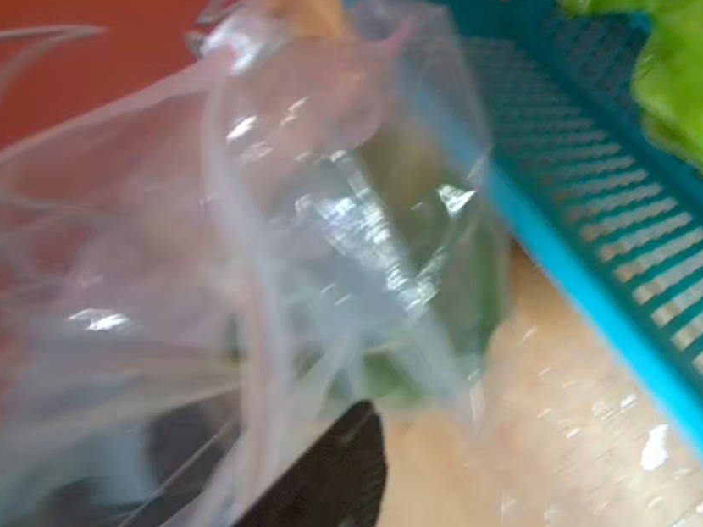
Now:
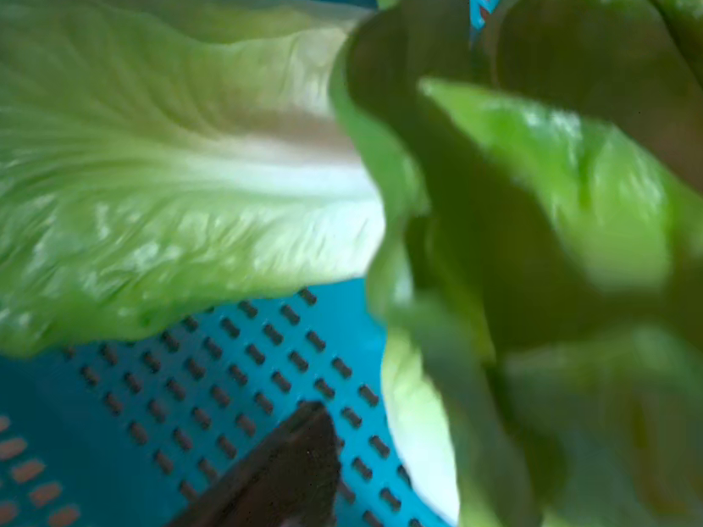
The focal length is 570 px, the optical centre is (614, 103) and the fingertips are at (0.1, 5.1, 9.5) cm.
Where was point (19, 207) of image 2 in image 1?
out of view
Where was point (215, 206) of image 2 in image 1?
out of view
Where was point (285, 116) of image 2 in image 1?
out of view
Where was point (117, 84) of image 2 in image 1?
out of view
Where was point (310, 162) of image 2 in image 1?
out of view
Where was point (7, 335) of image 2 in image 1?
[574, 0]
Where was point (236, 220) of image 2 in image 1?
out of view
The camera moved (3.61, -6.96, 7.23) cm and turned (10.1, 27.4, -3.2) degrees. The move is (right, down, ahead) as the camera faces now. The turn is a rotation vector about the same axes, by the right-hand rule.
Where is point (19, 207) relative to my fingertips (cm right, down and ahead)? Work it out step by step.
Match in image 1: out of view, so can't triangulate
Estimated depth ≈ 16.2 cm
Right of the camera ≈ -16.9 cm
Down from the camera ≈ 2.8 cm
Offset = (right, down, depth) − fingertips = (-16.9, 2.8, 16.2) − (0.1, 5.1, 9.5) = (-17.0, -2.3, 6.7) cm
Between the fingers? no
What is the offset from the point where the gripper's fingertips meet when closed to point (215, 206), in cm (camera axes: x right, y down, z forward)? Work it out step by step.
Match in image 1: out of view, so can't triangulate
Estimated depth ≈ 16.7 cm
Right of the camera ≈ -11.7 cm
Down from the camera ≈ 2.8 cm
Offset = (right, down, depth) − fingertips = (-11.7, 2.8, 16.7) − (0.1, 5.1, 9.5) = (-11.8, -2.3, 7.2) cm
Between the fingers? no
